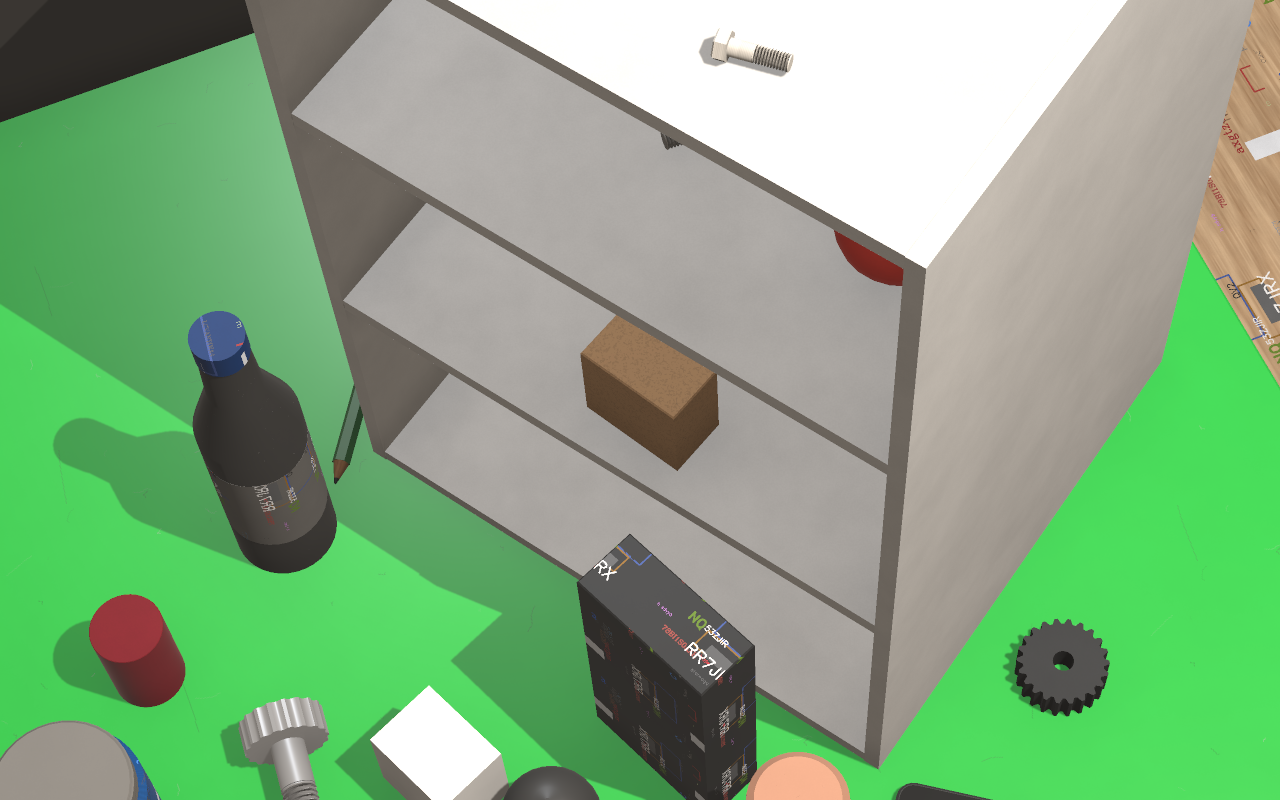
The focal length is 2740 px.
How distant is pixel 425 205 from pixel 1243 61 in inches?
57.82

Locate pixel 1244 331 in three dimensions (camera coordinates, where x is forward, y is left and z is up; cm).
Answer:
(165.6, -36.6, 4.1)

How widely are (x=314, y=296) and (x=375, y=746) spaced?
1.077ft

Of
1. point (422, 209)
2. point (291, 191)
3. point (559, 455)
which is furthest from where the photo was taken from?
point (291, 191)

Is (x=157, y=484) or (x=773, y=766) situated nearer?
(x=773, y=766)

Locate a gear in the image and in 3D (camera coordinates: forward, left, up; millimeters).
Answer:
(1058, 682), at (1534, -234, -158)

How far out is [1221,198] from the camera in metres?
2.681

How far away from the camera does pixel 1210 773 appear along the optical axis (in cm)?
152.5

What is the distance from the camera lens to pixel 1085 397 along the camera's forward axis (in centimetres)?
149.1

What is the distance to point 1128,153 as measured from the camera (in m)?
1.260

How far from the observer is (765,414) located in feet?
4.691

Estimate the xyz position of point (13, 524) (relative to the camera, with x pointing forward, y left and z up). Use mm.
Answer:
(1630, 373, -74)

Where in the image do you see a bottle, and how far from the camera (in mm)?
(258, 451), 1480 mm

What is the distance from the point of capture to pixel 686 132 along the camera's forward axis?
1.086 m

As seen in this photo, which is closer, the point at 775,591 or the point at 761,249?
the point at 761,249

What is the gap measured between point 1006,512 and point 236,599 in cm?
45.6

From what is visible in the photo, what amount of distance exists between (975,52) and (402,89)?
33.3 cm

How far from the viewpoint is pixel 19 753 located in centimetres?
143.6

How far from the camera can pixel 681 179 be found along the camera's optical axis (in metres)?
1.288
